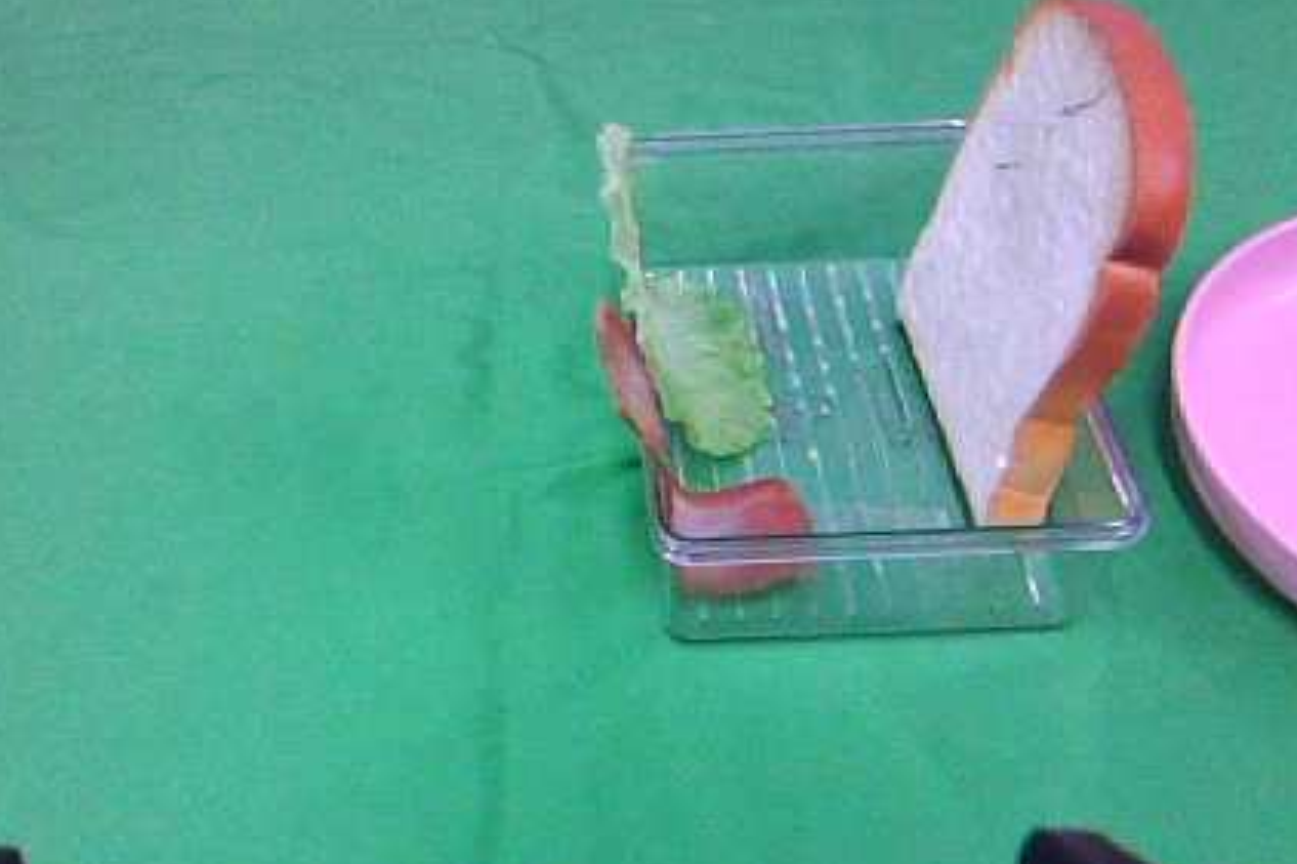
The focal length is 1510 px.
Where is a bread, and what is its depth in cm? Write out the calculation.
Position in the image: (1046, 247)
Endpoints: (953, 462), (1148, 24)
Apparent span = sqrt((1148 - 953)^2 + (462 - 24)^2) = 479 px
Actual span: about 13.8 cm
Depth = focal length * actual span / apparent span = 1510 * 13.8 / 479 = 43.5 cm
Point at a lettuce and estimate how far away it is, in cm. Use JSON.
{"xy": [696, 336], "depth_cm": 52.3}
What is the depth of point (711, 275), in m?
0.551
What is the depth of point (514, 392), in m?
0.513
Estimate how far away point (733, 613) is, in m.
0.432
